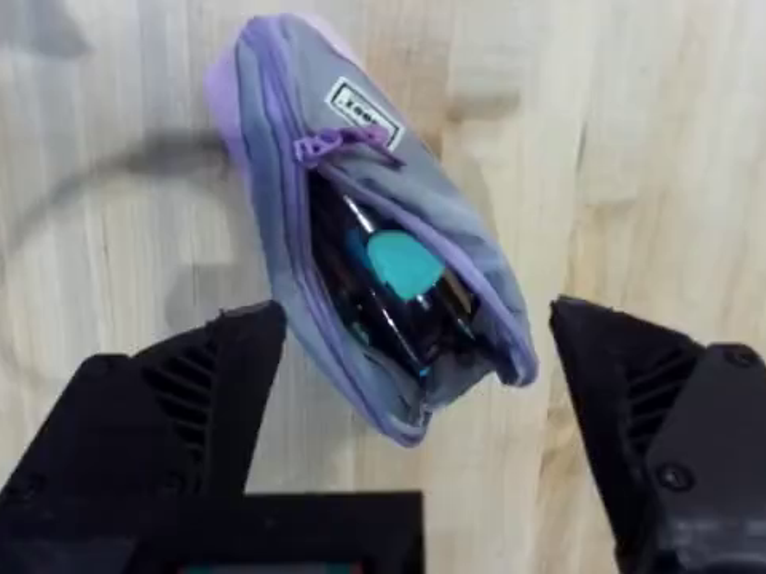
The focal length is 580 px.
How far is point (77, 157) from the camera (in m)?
0.30
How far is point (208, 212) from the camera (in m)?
0.32
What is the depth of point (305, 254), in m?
0.26
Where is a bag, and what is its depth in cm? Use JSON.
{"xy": [323, 142], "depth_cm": 23.2}
